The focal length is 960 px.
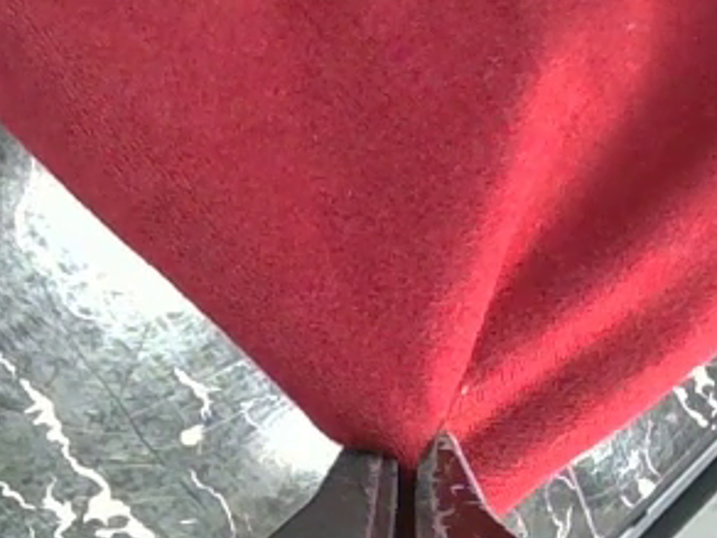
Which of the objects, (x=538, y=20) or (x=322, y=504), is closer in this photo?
(x=322, y=504)

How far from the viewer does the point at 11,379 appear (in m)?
0.244

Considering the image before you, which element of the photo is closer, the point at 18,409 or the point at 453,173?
the point at 453,173

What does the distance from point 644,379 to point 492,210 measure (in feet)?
0.141

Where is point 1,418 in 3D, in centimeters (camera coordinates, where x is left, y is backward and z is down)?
(9.0, -24.6, 3.8)

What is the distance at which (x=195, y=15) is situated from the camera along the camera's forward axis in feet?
0.511

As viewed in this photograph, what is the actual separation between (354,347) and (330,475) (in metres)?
0.021

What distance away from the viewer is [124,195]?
14.8 centimetres

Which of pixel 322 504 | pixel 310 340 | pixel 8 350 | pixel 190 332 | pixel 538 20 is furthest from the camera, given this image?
pixel 190 332

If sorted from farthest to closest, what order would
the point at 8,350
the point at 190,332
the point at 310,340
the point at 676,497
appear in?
the point at 676,497
the point at 190,332
the point at 8,350
the point at 310,340

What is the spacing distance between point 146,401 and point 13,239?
0.060 meters

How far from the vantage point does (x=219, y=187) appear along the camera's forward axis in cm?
14.3

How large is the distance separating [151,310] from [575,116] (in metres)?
0.141

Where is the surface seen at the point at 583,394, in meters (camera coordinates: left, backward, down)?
(-0.037, -0.153, 0.020)

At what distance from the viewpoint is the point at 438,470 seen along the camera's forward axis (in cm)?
11.8

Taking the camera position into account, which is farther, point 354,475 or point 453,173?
point 453,173

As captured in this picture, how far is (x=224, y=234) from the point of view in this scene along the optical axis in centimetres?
14.1

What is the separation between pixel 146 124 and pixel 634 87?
0.081 m

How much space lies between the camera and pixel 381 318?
5.22 inches

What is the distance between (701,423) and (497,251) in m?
0.337

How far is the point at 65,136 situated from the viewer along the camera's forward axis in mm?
151

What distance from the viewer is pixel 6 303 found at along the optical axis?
0.236m

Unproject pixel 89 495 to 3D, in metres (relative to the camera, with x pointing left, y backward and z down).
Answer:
(0.074, -0.268, 0.063)
